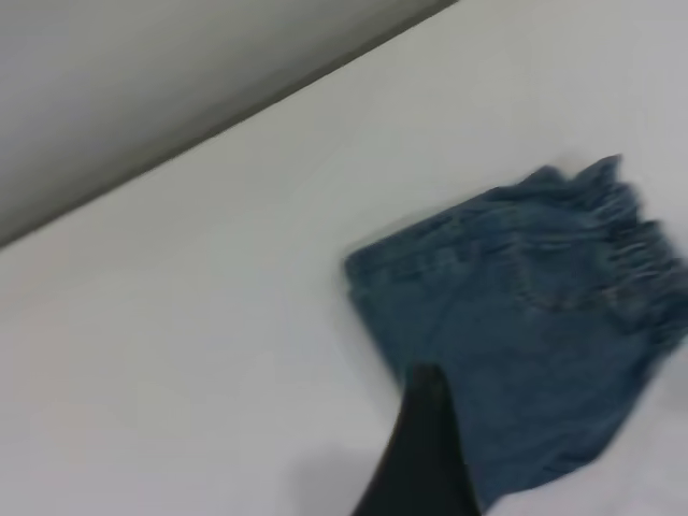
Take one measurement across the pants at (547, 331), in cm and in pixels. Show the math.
Physical span ≈ 23.3 cm
Opposite edges: (470, 199), (610, 438)
Span in pixels = √((610 - 470)² + (438 - 199)²) = 277 px
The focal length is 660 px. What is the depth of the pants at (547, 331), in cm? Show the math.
Depth = focal length × physical span / span in pixels = 660 × 23.3 / 277 = 55.5 cm
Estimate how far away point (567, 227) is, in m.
0.566
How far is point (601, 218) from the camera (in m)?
0.562
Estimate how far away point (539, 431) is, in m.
0.527
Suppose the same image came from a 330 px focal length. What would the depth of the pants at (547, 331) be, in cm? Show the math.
Depth = focal length × physical span / span in pixels = 330 × 23.3 / 277 = 27.8 cm
